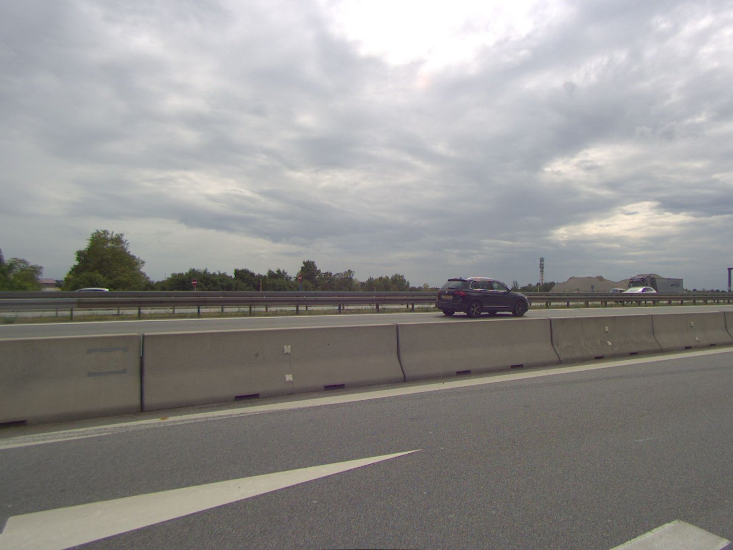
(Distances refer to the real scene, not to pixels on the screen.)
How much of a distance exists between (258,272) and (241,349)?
6014 cm

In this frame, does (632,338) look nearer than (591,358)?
No

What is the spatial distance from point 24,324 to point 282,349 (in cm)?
1056

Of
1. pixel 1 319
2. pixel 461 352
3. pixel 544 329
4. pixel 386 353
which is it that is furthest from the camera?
pixel 1 319

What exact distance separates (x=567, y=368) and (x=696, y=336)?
600 centimetres

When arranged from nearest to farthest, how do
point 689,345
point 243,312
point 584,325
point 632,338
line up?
point 584,325 < point 632,338 < point 689,345 < point 243,312

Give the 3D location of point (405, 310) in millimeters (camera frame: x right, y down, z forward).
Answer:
(1652, 1461, 18909)

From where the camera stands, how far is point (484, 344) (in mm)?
7782

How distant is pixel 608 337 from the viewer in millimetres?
9456

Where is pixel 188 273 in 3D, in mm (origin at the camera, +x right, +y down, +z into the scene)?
(-20653, -189, 52582)

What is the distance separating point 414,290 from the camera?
17311 mm

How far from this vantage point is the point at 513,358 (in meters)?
7.89

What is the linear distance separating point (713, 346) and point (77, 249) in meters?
71.2

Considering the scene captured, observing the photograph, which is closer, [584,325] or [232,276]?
[584,325]

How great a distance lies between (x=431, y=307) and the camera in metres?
17.6

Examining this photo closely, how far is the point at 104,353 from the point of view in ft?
16.5

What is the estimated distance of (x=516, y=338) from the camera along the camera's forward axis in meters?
8.17

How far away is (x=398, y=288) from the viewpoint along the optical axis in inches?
697

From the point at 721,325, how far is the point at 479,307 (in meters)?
8.41

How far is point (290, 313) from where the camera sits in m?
17.7

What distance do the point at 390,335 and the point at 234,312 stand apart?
1224 cm

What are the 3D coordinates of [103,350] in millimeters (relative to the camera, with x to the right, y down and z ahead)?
(-2904, 800, 5029)

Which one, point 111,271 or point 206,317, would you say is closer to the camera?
point 206,317
